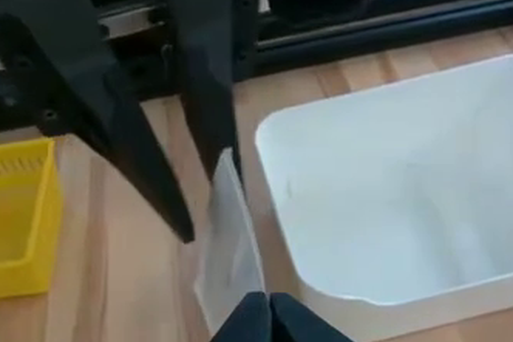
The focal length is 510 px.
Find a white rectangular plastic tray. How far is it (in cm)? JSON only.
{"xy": [451, 215], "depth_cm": 34.6}
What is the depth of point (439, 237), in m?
0.34
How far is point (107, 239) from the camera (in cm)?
38.4
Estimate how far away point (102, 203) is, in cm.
40.6
